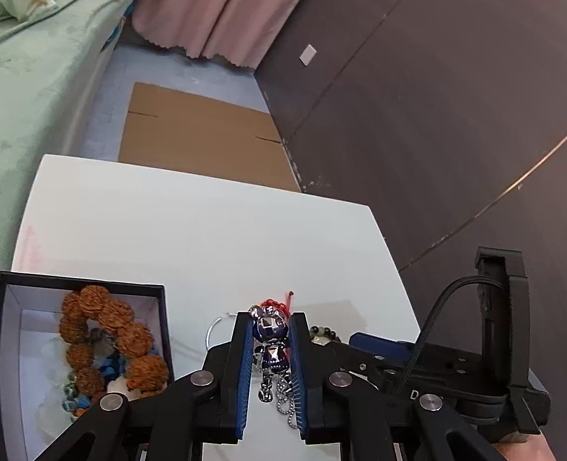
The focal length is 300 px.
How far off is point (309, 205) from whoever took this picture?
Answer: 0.38 meters
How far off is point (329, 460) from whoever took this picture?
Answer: 0.20 meters
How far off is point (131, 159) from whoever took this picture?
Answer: 0.83 meters
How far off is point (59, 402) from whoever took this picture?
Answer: 0.12 meters
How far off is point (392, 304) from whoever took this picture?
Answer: 0.35 meters
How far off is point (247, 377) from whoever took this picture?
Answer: 0.08 meters
